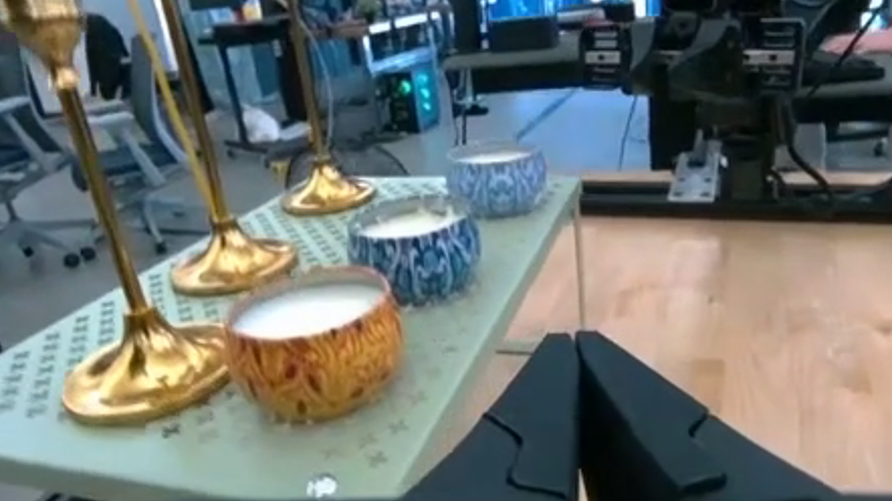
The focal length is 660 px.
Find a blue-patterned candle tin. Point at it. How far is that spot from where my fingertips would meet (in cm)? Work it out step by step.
Where the fingertips would meet: at (566, 355), depth ~ 11.0 cm
Blue-patterned candle tin: at (412, 235), depth ~ 27.9 cm
Forward = object depth - fingertip depth = 27.9 - 11.0 = 16.9 cm
Right of the fingertips ~ -5.0 cm
Down from the fingertips ~ -2.2 cm
Total distance = sqrt(forward**2 + right**2 + down**2) = sqrt(16.9**2 + (-5.0)**2 + (-2.2)**2) = 17.8 cm
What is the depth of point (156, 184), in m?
3.136
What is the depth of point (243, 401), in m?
0.237
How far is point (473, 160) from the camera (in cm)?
38.6
